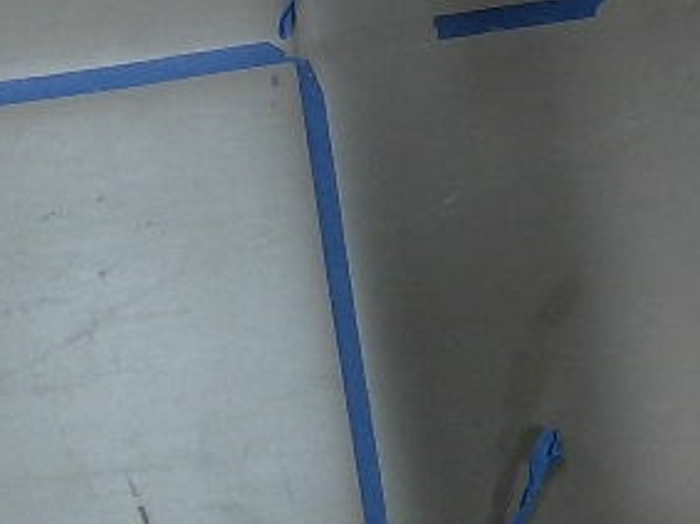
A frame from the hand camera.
Tell me the distance between the camera and point [374, 522]. Reply in plain English. Point [374, 522] sits about 532 millimeters away.
Tell me the distance between the camera and point [688, 248]. Reply in plain English. Point [688, 248] sits about 507 millimeters away.
Tell me the distance between the camera and point [325, 381]. Reply in plain English. Point [325, 381] sits about 517 millimeters away.
